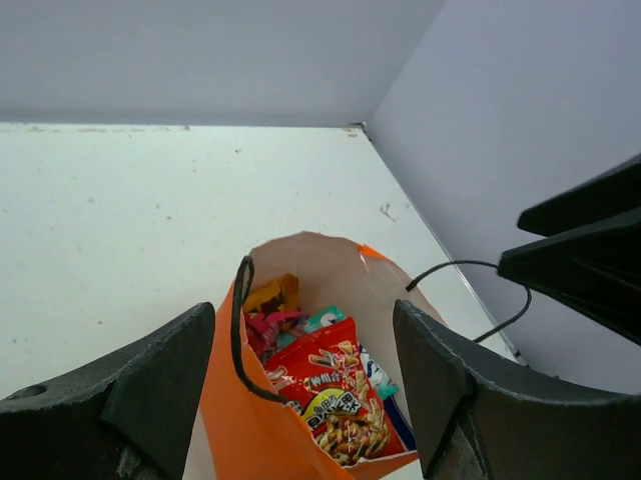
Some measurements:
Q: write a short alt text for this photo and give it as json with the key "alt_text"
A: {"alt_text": "an open orange bag of colourful snack packets on a white surface, seen past dark gripper fingers"}
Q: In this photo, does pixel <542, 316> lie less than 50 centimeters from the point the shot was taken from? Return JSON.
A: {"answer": false}
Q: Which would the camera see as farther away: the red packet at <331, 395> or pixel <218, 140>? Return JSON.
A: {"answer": "pixel <218, 140>"}
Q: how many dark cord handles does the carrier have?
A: it has two dark cord handles.
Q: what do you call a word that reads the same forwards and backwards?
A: a palindrome
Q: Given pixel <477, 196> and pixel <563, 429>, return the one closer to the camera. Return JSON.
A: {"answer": "pixel <563, 429>"}
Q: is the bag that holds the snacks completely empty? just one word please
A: no
